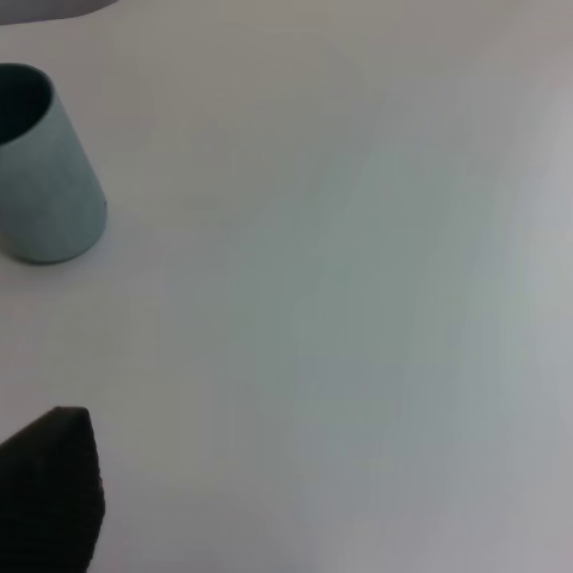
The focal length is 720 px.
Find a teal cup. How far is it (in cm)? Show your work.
Location: (48, 205)
Edges: (47, 78), (47, 263)
Size in pixels = 263 - 78 = 185 px
Physical size ≈ 10.7 cm
Depth = focal length · physical size / size in pixels = 720 · 10.7 / 185 = 41.6 cm
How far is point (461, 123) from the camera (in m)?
0.50
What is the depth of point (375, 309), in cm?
40.7
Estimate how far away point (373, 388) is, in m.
0.38
